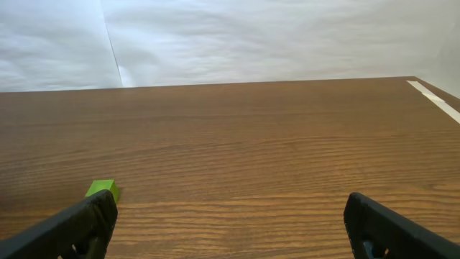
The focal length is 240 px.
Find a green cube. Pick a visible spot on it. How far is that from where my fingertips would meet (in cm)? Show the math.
Where the fingertips would meet: pixel (229, 204), depth ≈ 9.9 cm
Green cube: pixel (101, 184), depth ≈ 30.4 cm
Forward = object depth - fingertip depth = 30.4 - 9.9 = 20.5 cm
Right of the fingertips ≈ -16.5 cm
Down from the fingertips ≈ 3.8 cm
Distance = sqrt(forward^2 + right^2 + down^2) = sqrt(20.5^2 + (-16.5)^2 + 3.8^2) = 26.6 cm
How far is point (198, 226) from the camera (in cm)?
27.8
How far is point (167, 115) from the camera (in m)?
0.50
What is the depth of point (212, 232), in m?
0.27
